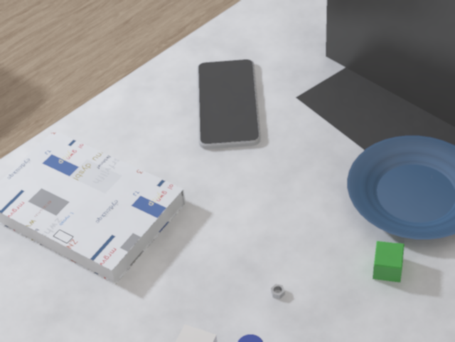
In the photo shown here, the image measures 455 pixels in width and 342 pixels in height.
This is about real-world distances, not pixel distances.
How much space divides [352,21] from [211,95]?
0.192 m

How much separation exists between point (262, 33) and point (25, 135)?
4.338 ft

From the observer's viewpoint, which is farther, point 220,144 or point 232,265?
point 220,144

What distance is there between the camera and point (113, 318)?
89.1 centimetres

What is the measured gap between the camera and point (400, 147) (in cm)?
100.7

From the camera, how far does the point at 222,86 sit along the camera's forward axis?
43.52 inches

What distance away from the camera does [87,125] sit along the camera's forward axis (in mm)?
1086

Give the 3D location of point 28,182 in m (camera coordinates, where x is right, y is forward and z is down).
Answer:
(-0.222, 0.992, 0.012)

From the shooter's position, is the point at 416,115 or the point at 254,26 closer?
the point at 416,115

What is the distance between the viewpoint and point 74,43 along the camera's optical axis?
8.605 ft

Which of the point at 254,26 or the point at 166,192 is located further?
the point at 254,26

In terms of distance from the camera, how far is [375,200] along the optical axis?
0.964 metres

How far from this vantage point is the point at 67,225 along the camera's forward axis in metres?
0.945

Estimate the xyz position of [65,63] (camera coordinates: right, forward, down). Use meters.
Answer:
(-0.468, 2.563, -0.308)

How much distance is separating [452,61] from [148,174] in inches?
14.11

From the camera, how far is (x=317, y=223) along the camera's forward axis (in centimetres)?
95.7

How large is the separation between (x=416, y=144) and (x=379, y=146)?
1.65 inches

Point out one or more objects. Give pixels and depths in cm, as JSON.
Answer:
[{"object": "phone", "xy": [227, 104], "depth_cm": 108.3}, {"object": "plate", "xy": [406, 187], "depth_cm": 97.8}]
